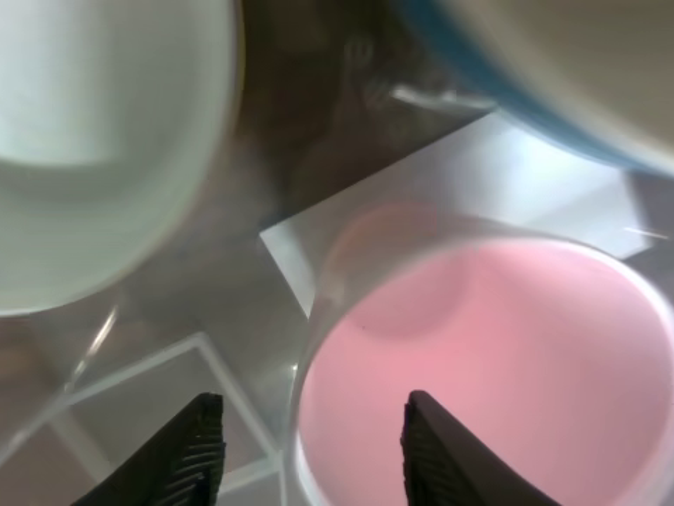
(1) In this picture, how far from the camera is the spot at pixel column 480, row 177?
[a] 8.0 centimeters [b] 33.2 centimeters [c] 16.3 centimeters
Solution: [c]
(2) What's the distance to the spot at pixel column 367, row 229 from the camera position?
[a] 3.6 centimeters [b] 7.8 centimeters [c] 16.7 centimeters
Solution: [c]
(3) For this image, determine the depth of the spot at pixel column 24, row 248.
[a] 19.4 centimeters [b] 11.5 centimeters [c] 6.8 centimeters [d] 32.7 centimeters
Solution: [b]
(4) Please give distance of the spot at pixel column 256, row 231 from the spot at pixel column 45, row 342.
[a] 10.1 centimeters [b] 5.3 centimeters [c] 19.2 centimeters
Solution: [a]
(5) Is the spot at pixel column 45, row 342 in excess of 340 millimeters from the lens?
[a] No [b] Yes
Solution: [a]
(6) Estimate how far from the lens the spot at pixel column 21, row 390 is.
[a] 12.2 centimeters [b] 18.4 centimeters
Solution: [b]
